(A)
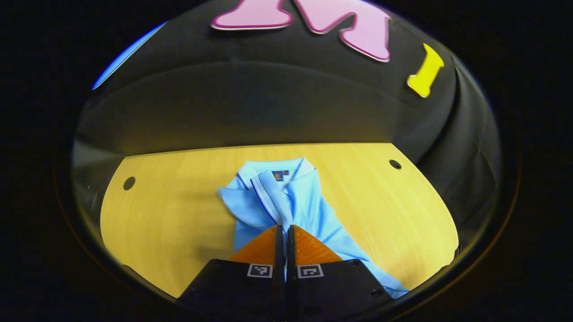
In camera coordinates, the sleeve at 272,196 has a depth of 0.166 m.
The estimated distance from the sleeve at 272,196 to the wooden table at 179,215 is 0.207 m.
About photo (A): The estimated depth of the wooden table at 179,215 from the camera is 0.205 m.
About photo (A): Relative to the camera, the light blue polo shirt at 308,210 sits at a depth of 0.228 m.
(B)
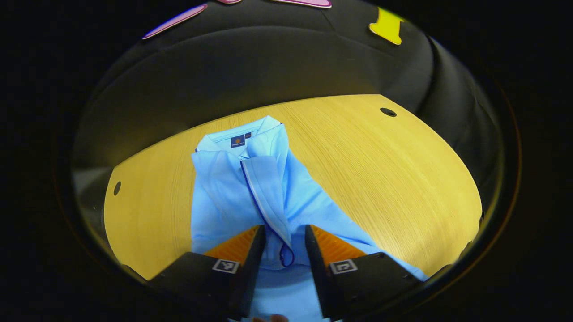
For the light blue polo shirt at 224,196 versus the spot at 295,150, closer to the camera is the light blue polo shirt at 224,196.
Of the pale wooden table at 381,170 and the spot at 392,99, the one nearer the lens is the pale wooden table at 381,170.
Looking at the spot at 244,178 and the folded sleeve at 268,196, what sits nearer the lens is the folded sleeve at 268,196.
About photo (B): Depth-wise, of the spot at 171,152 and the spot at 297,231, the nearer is the spot at 297,231.
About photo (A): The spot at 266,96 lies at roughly 0.232 m from the camera.
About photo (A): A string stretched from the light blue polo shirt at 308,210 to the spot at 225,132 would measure 0.257 m.
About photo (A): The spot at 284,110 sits 0.275 m from the camera.
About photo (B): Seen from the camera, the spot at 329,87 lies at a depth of 0.320 m.
